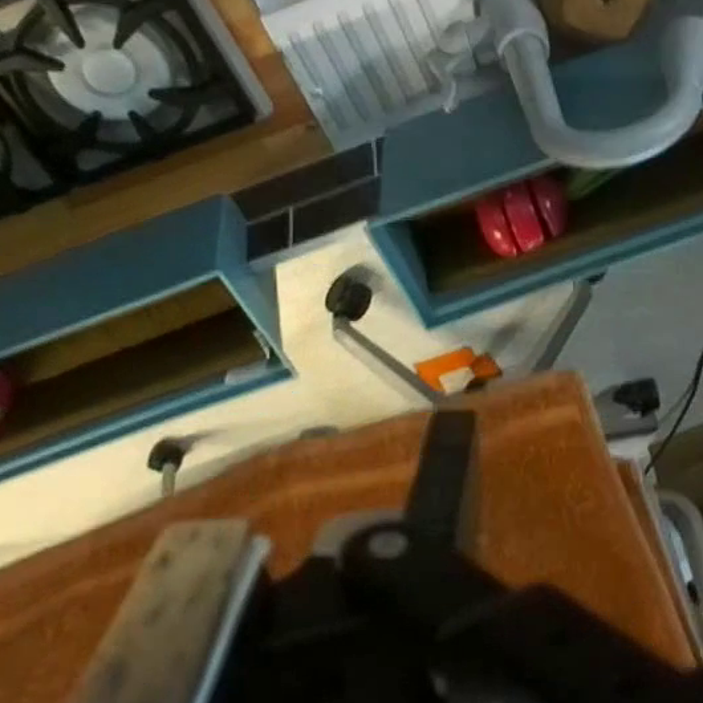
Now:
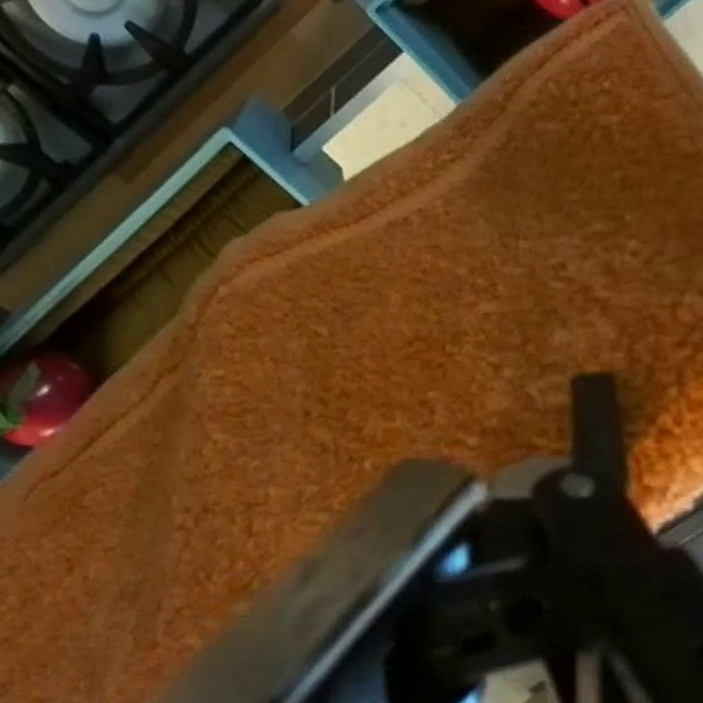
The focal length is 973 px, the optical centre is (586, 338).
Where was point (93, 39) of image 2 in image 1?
[95, 113]
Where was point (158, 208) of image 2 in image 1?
[137, 305]
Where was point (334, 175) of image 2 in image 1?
[271, 278]
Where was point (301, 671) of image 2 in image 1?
on the gripper
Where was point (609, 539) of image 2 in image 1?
on the gripper
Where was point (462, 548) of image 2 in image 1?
on the gripper
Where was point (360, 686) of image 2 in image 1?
on the gripper
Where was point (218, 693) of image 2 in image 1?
on the gripper
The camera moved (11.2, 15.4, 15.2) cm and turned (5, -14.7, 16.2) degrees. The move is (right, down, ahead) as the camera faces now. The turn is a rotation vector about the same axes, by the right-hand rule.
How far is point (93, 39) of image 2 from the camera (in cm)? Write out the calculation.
In image 1: (95, 113)
Lens distortion: small
Corrected for the turn = (95, 113) rotated by (-5, 14.7, -16.2) degrees = (352, 314)
Disparity in y = 314 - 39 = 275 px
Pixels from centre = 314 - 338 = -24 px
Depth = (focal length * move down - pixels from centre * move ahead) / disparity = (973 * 15.4 - (-24) * 15.2) / 275 = (14984.2 - (-364.8)) / 275 = 15349 / 275 = 55.8 cm
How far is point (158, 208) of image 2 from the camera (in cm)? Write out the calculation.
In image 1: (137, 305)
Lens distortion: small
Corrected for the turn = (137, 305) rotated by (-5, 14.7, -16.2) degrees = (428, 473)
Disparity in x = 428 - 158 = 270 px
Pixels from centre = 428 - 586 = -158 px
Depth = (focal length * move right - pixels from centre * move ahead) / disparity = (973 * 11.2 - (-158) * 15.2) / 270 = (10897.6 - (-2401.6)) / 270 = 13299.2 / 270 = 49.3 cm
